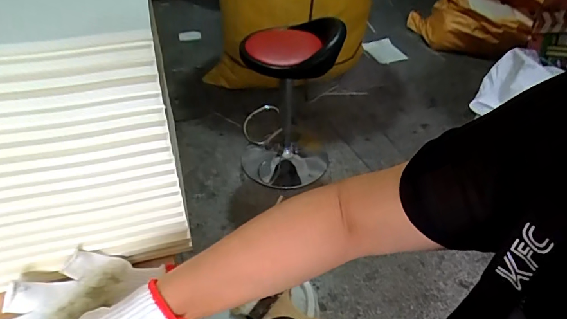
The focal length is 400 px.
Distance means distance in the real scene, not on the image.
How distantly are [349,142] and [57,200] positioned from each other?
169.5 centimetres

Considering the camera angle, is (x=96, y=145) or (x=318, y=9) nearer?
(x=96, y=145)

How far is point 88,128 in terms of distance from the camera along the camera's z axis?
0.341m

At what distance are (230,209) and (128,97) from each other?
4.259 feet

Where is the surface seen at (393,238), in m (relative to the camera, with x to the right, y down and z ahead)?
(0.097, 0.071, 0.358)

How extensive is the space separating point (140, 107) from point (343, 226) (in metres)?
0.210

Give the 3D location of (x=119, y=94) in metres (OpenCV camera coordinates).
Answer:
(-0.134, -0.053, 0.330)

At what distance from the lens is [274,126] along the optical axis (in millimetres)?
1775

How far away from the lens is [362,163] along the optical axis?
5.826 ft

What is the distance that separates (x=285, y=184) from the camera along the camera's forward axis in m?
1.699

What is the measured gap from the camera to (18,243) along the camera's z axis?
0.392 meters

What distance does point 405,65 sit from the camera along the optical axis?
98.46 inches

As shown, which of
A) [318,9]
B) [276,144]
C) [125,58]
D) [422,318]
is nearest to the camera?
[125,58]

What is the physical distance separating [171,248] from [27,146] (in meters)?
0.180

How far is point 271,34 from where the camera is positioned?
4.949 ft

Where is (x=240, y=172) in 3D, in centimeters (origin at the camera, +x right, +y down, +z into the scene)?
(-18.9, 5.7, 175.5)

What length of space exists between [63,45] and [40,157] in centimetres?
10.5

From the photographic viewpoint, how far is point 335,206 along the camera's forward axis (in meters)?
0.376

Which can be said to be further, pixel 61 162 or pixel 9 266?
pixel 9 266

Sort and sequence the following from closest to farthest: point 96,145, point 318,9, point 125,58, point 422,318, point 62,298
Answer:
point 125,58 → point 96,145 → point 62,298 → point 422,318 → point 318,9

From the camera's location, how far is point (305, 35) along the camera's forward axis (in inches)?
63.59

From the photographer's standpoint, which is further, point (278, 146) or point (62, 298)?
point (278, 146)

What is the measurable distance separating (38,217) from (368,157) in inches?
61.00
